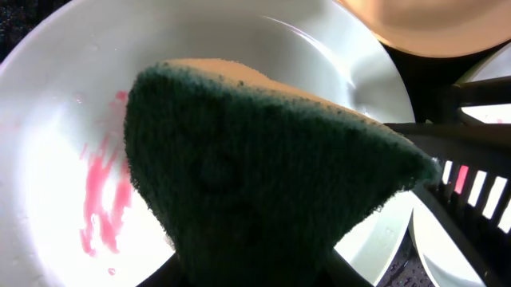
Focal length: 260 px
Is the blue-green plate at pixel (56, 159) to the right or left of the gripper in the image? left
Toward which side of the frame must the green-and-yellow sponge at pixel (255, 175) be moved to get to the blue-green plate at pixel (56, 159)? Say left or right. left
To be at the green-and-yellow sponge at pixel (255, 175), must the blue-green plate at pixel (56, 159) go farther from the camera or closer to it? closer
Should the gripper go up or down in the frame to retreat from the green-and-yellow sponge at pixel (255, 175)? down
